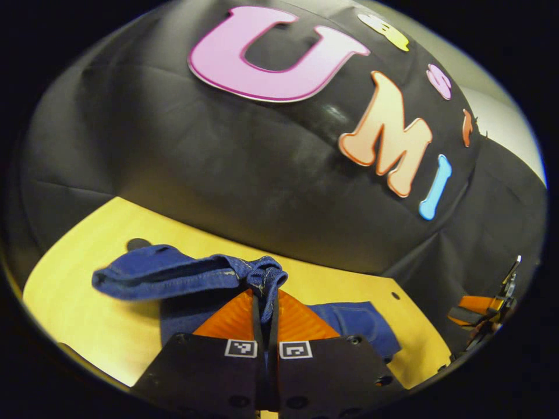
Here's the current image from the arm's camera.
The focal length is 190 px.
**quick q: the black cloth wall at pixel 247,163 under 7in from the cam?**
no

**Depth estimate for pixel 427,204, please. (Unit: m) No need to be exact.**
0.53m from the camera.

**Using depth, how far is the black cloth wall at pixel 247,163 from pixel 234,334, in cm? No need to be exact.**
Straight line: 33cm.

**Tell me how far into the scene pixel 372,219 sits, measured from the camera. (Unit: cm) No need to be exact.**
49cm from the camera.

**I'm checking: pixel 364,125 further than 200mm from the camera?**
yes

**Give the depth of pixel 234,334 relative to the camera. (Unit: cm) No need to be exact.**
7cm from the camera.

